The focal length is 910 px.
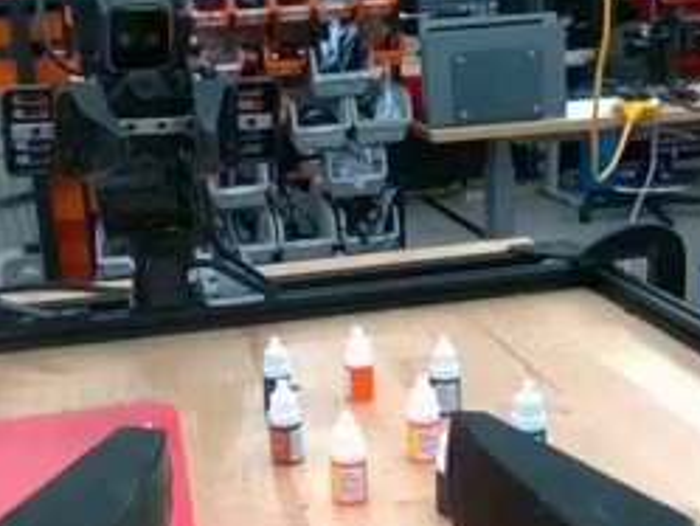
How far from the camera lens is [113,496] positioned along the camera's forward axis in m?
0.08

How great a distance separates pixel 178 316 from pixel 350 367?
7.94 inches

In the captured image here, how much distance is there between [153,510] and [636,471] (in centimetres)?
46.1

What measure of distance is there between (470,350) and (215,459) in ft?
0.79

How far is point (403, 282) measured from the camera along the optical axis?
0.82m

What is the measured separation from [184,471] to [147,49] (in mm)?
272

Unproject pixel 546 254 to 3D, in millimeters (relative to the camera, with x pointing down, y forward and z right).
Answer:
(-7, 867, 176)

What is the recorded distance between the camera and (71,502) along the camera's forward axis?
75 mm

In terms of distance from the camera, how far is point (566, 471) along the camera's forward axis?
8.9cm

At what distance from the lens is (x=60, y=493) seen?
76 millimetres

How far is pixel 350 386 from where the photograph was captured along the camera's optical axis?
2.016ft

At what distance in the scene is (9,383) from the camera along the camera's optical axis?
0.67m

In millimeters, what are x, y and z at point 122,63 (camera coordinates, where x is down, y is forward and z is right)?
(-131, 586, -150)

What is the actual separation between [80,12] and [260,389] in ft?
0.95

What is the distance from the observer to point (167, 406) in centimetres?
56.9

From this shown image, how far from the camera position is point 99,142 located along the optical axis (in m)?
0.54

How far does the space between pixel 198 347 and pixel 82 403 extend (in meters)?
0.12

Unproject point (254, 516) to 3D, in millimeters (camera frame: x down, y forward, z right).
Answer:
(131, 464, -50)
